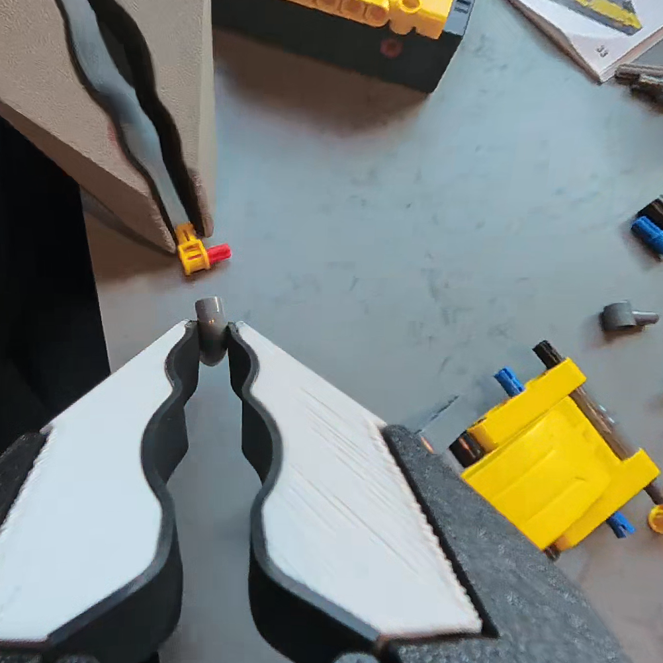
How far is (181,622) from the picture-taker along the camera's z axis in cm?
13.5

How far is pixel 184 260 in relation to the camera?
0.164 meters

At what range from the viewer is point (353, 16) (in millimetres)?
184

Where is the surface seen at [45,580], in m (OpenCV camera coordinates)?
(-0.037, 0.032, 0.060)

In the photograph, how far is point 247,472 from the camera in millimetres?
154

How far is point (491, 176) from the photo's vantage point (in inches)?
8.22

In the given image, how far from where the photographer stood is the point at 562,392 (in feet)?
0.557

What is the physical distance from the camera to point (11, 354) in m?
0.247

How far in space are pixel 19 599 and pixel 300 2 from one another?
0.187 metres

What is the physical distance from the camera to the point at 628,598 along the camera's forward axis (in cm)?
16.8

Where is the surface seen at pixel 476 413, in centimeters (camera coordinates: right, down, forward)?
(4.1, 2.7, 17.7)

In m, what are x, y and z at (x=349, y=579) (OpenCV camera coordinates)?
(0.001, 0.033, 0.069)

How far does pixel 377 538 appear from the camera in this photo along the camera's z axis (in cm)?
7.6
